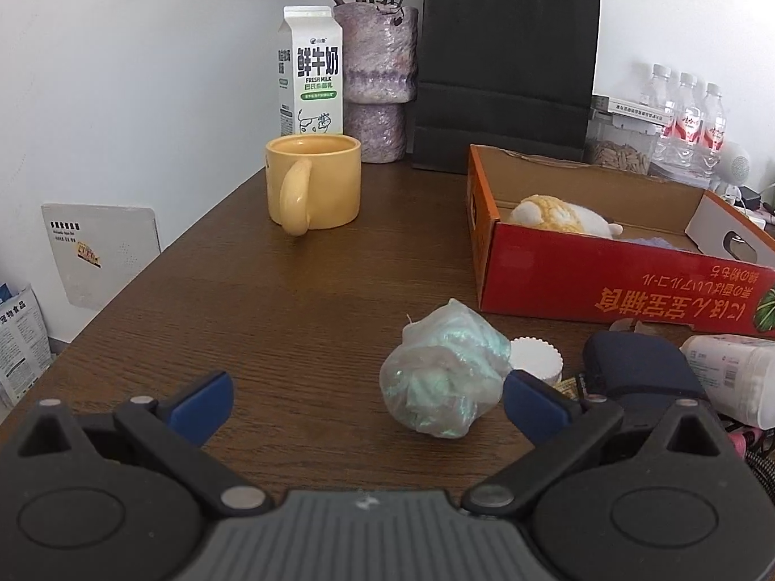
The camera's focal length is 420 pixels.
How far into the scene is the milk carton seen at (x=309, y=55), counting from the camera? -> Estimated at 50.1 cm.
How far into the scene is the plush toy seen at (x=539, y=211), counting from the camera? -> Estimated at 30.7 cm.
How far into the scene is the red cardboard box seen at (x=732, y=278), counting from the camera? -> Estimated at 24.0 cm.
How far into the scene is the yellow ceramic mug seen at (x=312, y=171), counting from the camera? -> Estimated at 37.5 cm.
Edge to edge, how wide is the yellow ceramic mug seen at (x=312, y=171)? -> About 9.0 cm.
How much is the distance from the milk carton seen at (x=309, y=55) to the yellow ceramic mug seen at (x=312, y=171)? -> Close to 23.0 cm.
